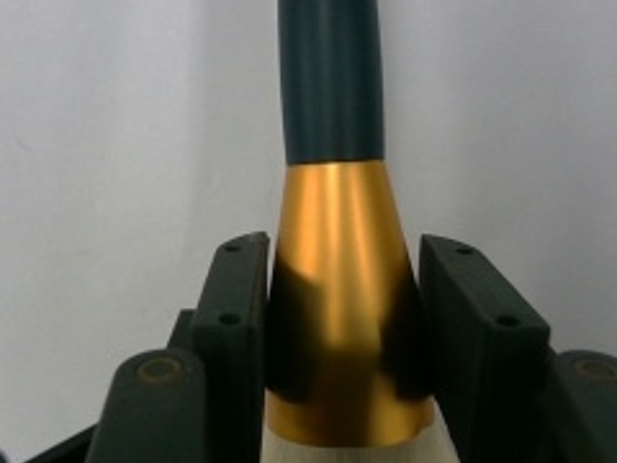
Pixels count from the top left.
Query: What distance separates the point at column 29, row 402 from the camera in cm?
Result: The z-distance from the camera to the point at column 29, row 402 is 14.1 centimetres.
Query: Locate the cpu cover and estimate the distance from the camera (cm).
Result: I can't tell, because I don't see any cpu cover.
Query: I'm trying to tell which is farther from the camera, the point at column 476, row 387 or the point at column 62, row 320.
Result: Checking the point at column 476, row 387 against the point at column 62, row 320, the farther from the camera turns out to be the point at column 62, row 320.
